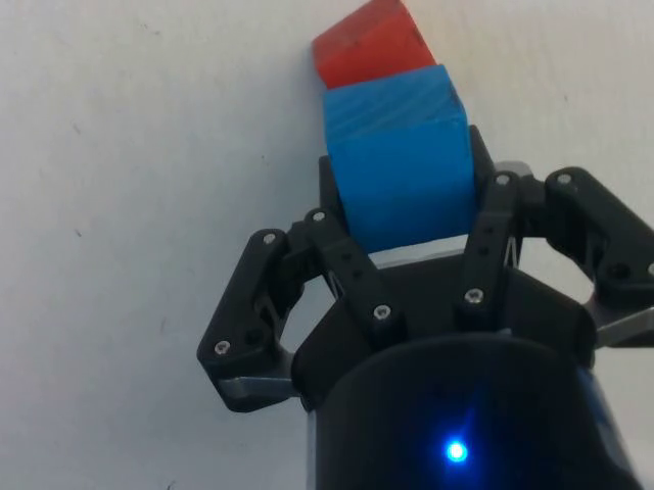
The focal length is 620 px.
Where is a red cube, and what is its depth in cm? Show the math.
Pixel: (370, 44)
Edges: (311, 55), (417, 29)
Apparent span = √((417 − 311)² + (55 − 29)²) = 109 px
Physical span ≈ 5.4 cm
Depth = focal length × physical span ÷ apparent span = 620 × 5.4 ÷ 109 = 30.7 cm
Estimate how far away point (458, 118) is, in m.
0.187
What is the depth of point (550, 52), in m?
0.342
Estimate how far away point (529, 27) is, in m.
0.334
